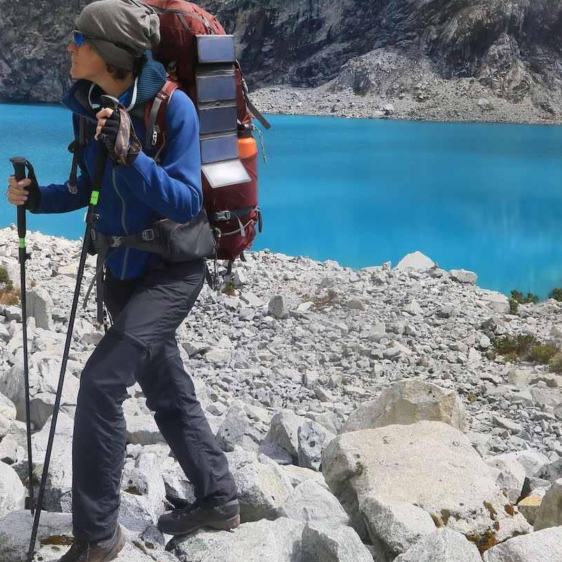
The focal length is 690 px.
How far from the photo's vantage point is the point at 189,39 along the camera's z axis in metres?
3.14

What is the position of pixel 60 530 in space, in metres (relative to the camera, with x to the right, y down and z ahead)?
(-0.98, 1.11, 3.06)

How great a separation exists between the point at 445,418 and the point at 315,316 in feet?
15.5

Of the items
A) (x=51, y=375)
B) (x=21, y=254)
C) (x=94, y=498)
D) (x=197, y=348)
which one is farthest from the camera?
(x=197, y=348)

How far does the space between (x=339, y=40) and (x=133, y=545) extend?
2974 inches

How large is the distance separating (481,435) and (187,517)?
4.39m

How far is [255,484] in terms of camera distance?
11.6ft

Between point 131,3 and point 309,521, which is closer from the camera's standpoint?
point 131,3

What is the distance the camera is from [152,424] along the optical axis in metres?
4.89

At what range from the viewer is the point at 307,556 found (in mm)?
2977

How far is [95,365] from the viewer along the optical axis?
8.95 feet

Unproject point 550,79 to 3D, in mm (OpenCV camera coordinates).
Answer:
(24865, -18561, 63609)

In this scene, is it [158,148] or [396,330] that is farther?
[396,330]

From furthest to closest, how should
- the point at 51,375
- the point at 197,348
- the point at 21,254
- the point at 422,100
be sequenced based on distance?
the point at 422,100
the point at 197,348
the point at 51,375
the point at 21,254

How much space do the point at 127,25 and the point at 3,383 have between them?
3752mm

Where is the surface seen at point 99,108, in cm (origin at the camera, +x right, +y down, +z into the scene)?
(-75, -71, 285)

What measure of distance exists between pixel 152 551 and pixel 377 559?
3.59 feet

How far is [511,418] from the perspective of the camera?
24.1 feet

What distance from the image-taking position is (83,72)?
2.85m

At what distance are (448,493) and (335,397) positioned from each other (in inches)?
139

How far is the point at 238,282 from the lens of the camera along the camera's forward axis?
1124 cm

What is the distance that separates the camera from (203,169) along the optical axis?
10.4 feet

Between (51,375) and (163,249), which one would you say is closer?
(163,249)
